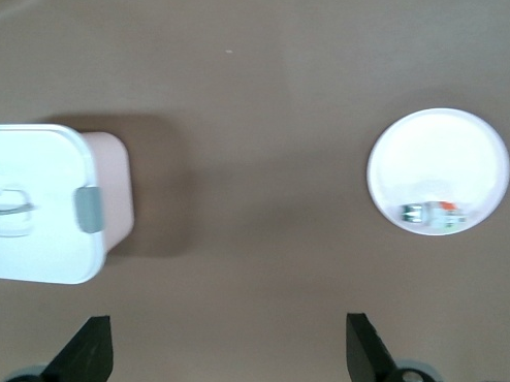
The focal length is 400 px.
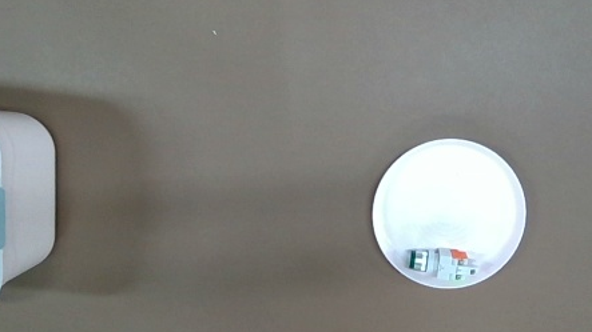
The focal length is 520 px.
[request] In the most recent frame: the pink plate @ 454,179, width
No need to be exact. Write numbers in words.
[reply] nineteen centimetres
